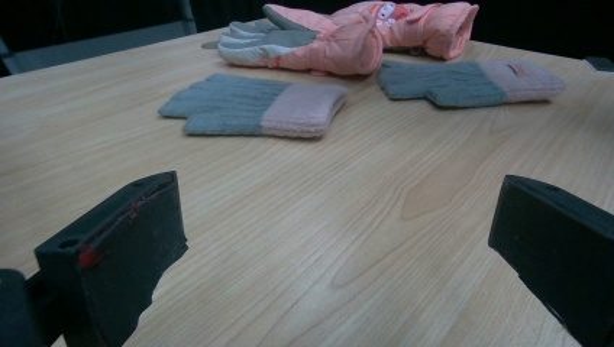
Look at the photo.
The picture puts the surface at column 165, row 152 at a depth of 24 cm.
Of the surface at column 232, row 198 and the surface at column 188, row 321, the lower depth value goes to the surface at column 188, row 321.
Looking through the camera, the surface at column 190, row 62 is about 40 cm away.
The 3D distance between the surface at column 188, row 321 and the surface at column 400, row 275 comes to 10 cm.
